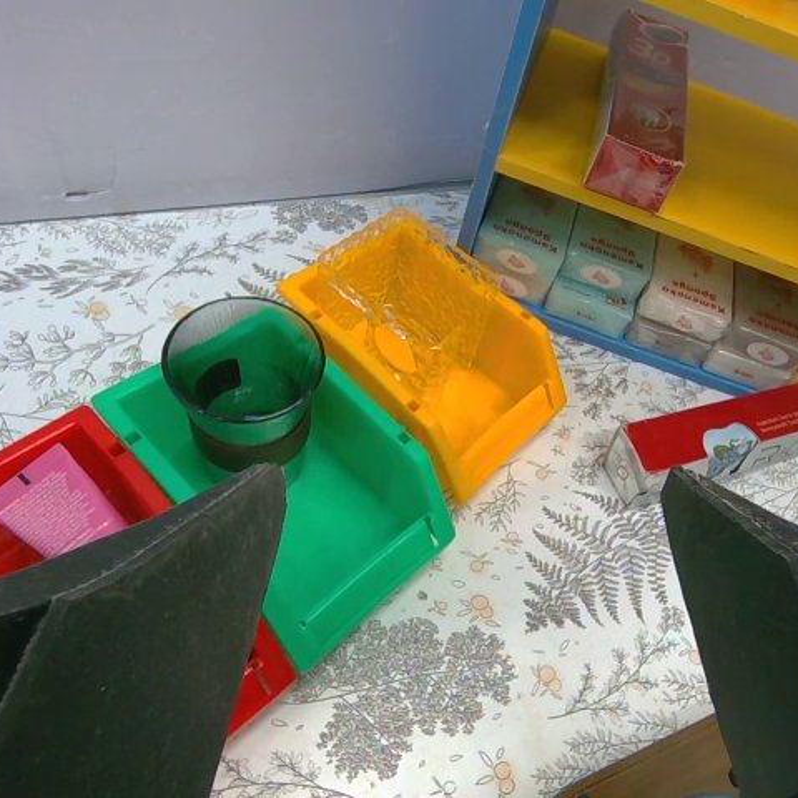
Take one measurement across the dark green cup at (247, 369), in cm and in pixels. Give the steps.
Actual size ≈ 9.8 cm
Opposite edges: (215, 302), (291, 459)
Size in pixels = √((291 − 215)² + (459 − 302)²) = 174 px
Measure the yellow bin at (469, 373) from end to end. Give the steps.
Actual size ≈ 18.0 cm
Opposite edges: (346, 239), (525, 441)
Size in pixels = √((525 − 346)² + (441 − 239)²) = 270 px
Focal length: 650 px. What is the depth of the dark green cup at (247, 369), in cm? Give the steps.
Depth = focal length × actual size ÷ size in pixels = 650 × 9.8 ÷ 174 = 36.6 cm
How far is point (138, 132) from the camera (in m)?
0.495
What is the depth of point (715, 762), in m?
0.372
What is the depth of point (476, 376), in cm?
51.0
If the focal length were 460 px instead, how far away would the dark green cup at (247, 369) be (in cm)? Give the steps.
Depth = focal length × actual size ÷ size in pixels = 460 × 9.8 ÷ 174 = 25.9 cm
